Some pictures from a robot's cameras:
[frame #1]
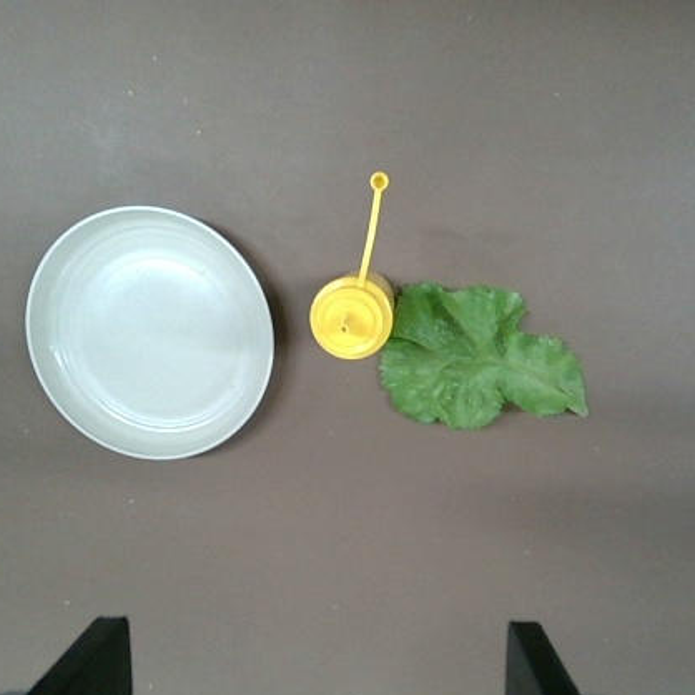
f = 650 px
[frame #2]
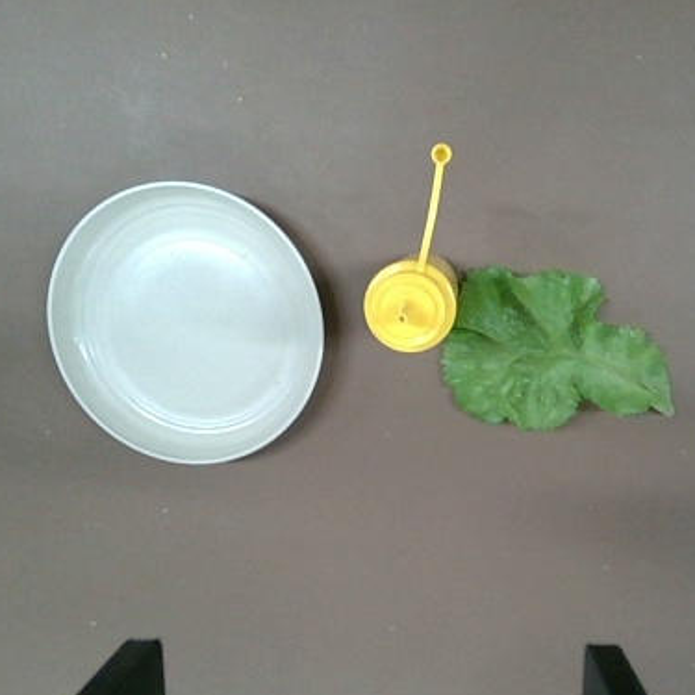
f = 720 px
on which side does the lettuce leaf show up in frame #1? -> right
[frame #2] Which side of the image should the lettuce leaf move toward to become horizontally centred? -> left
